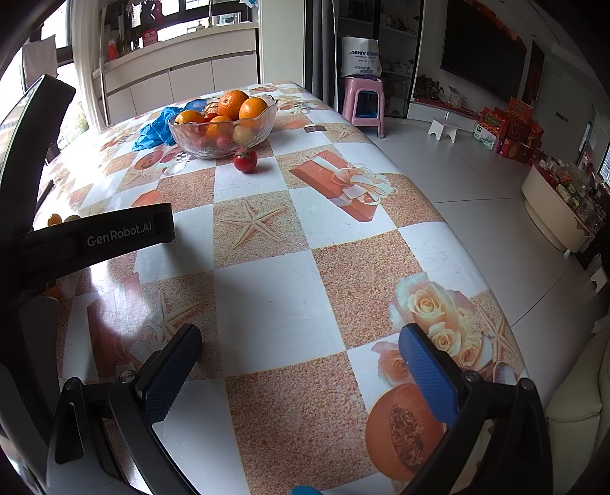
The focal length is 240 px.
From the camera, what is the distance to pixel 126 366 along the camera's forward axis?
0.10m

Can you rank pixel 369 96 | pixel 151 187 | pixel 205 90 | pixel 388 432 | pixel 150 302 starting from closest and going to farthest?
pixel 388 432 → pixel 150 302 → pixel 151 187 → pixel 205 90 → pixel 369 96

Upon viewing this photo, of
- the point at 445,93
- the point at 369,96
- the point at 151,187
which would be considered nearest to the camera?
the point at 151,187

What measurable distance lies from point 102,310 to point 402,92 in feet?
7.82

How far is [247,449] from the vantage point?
78 mm

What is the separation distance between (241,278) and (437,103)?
2657 millimetres

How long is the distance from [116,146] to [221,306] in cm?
42.8

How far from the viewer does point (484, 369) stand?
3.52 inches

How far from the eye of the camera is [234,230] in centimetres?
15.9

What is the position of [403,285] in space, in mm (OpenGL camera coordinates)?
(62, -15, -129)

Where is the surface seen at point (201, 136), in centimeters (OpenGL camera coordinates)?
(-9.4, 11.9, -18.9)

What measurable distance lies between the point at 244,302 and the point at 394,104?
231.4 centimetres

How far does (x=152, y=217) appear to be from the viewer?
0.10m

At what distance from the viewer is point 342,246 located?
0.490ft

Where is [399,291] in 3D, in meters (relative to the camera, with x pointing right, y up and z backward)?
(0.058, -0.018, -0.127)

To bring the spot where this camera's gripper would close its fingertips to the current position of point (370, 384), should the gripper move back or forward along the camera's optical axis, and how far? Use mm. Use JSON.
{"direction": "back", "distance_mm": 32}

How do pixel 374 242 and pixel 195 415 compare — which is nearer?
pixel 195 415

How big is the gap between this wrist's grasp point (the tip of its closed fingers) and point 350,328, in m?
0.03

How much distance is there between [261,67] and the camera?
1064 mm

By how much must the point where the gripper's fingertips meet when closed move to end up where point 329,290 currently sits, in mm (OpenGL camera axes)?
(16, 20, -1)

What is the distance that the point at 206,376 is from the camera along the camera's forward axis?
0.328 ft

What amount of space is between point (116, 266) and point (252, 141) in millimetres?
175

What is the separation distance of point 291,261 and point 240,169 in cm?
11.4

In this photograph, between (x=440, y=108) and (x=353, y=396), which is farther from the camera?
(x=440, y=108)

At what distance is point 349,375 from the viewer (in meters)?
0.10

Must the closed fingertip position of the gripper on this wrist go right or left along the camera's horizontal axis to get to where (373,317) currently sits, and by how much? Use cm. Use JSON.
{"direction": "right", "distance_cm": 3.9}
